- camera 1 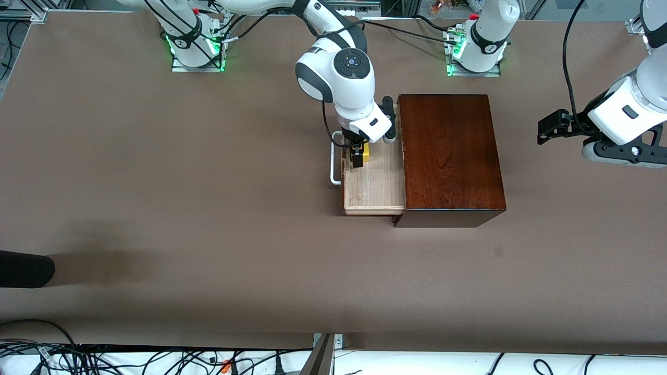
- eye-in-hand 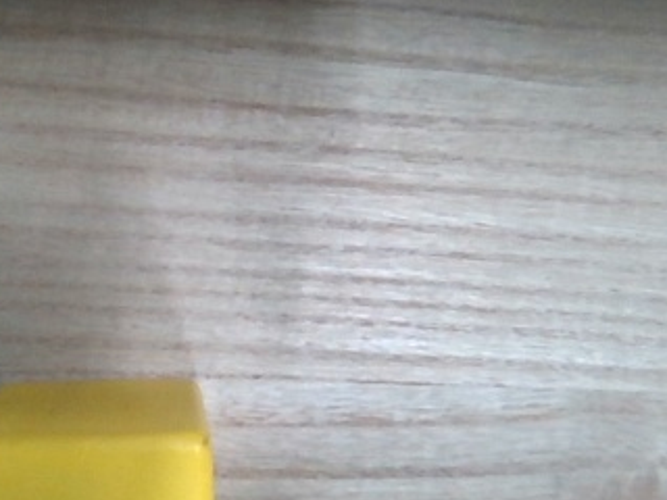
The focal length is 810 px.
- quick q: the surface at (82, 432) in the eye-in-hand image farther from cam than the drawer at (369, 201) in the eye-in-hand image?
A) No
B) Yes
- A)
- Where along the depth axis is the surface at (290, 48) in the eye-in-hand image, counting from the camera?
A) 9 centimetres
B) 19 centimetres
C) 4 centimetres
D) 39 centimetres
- B)
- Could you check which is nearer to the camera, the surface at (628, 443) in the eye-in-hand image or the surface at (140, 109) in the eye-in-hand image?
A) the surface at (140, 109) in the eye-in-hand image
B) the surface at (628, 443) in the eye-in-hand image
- A)
